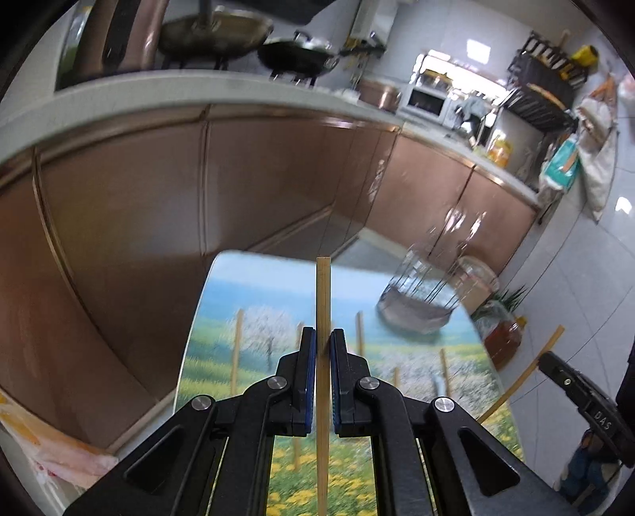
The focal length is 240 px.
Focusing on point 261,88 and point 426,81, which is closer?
point 261,88

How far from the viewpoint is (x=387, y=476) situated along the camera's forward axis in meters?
0.042

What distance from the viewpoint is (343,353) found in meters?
0.103

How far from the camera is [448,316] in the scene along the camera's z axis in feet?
1.407

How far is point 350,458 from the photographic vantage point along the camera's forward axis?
0.803 ft

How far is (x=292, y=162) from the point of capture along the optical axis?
531 millimetres

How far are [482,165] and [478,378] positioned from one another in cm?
108.2

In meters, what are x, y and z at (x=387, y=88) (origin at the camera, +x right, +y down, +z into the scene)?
(0.422, -1.182, 1.230)

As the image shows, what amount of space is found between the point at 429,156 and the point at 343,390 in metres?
1.338

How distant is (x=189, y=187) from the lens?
0.330m

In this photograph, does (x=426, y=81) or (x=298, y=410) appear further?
(x=426, y=81)

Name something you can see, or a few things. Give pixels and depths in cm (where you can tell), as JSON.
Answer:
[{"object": "wooden chopstick", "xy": [322, 301], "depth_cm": 12.9}, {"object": "pink plastic bag", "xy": [51, 448]}]

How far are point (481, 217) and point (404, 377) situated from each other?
1135 millimetres

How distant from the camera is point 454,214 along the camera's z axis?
118.1cm

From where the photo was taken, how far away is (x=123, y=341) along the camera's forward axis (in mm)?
326

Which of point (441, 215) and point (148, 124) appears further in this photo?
point (441, 215)

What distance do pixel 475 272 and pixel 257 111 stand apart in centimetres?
122.3

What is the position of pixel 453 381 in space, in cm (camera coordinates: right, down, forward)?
(24.2, 20.4, 37.0)
